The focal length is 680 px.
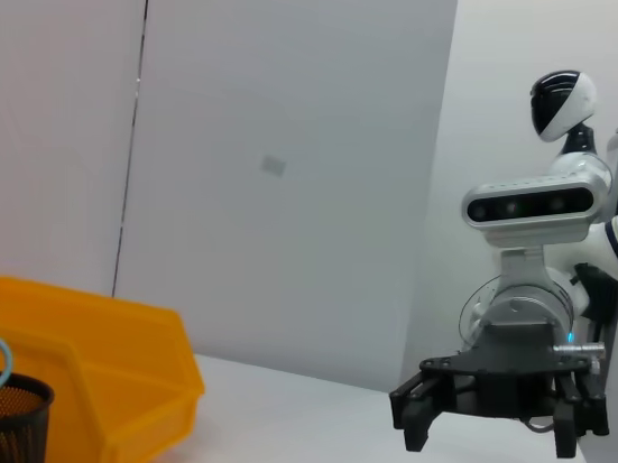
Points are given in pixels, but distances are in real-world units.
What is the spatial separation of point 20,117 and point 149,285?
1.014 feet

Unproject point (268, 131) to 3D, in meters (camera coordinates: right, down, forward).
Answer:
(-0.054, -0.133, 0.907)

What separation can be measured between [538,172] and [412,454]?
200.1cm

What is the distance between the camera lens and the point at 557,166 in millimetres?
1974

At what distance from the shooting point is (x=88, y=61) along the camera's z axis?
81.4 cm

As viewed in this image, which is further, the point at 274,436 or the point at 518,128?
the point at 518,128

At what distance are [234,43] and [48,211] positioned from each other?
0.326 meters

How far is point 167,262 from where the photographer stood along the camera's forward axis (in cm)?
93.2

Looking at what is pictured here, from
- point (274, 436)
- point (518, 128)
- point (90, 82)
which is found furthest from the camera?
point (518, 128)

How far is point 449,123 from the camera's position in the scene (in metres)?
2.482

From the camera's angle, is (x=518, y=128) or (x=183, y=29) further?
(x=518, y=128)

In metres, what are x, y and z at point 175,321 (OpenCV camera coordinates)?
(-0.113, 0.076, 0.577)

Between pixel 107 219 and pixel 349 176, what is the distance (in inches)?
12.85

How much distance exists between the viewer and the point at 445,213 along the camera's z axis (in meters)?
2.493

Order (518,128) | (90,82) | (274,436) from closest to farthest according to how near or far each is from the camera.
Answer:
1. (274,436)
2. (90,82)
3. (518,128)

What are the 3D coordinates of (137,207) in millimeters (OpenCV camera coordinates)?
(-235, -32, 937)

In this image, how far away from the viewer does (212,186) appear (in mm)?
921

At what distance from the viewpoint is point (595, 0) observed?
96.21 inches

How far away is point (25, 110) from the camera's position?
70.9 cm

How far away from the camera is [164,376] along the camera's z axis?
574 mm

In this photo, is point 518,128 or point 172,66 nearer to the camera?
point 172,66

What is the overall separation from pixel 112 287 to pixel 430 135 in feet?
1.564

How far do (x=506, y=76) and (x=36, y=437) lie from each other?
2.362 metres
